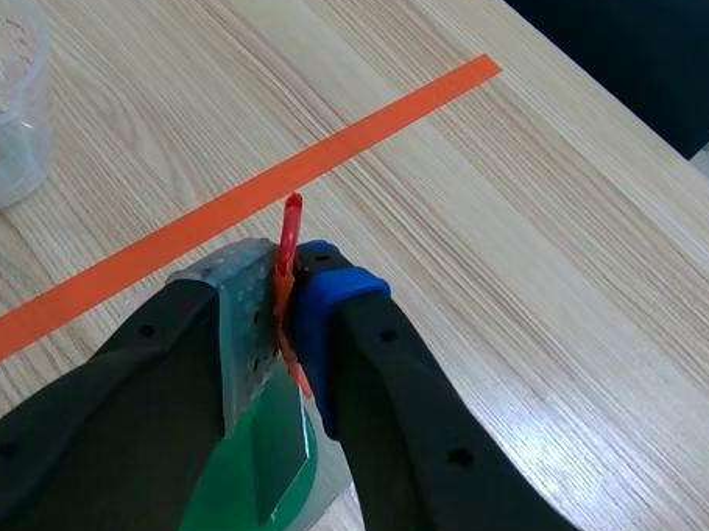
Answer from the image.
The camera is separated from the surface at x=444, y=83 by 42.6 cm.
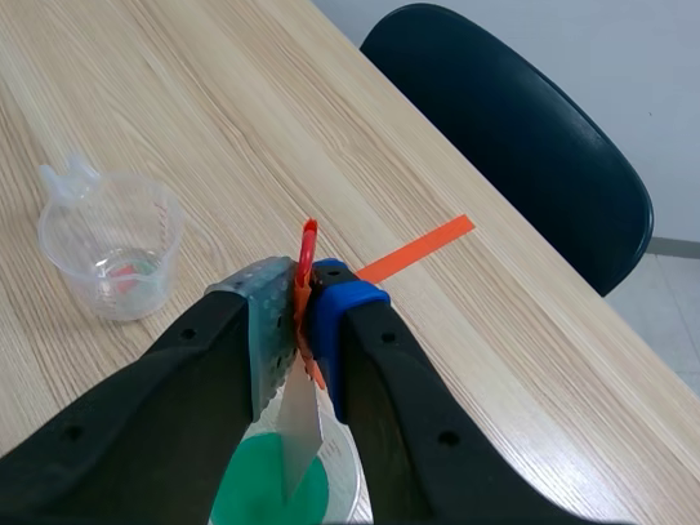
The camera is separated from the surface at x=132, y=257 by 43.0 cm.
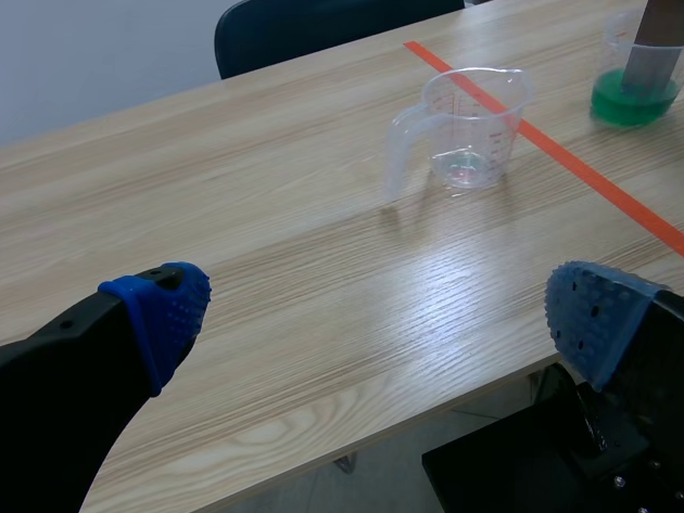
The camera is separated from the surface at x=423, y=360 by 30.2 cm.
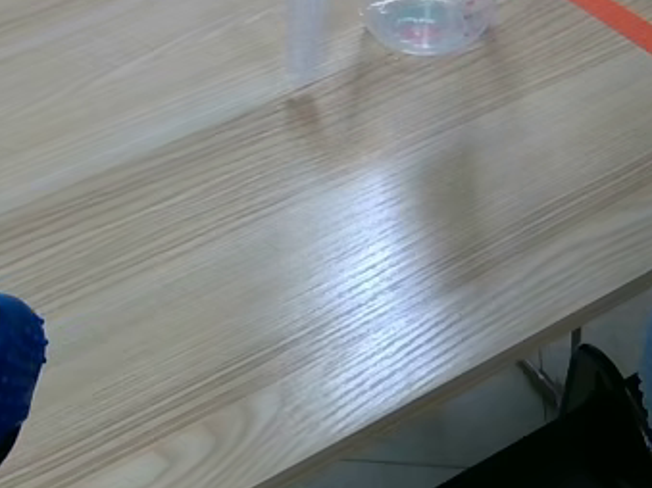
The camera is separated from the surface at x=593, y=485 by 50.2 cm.
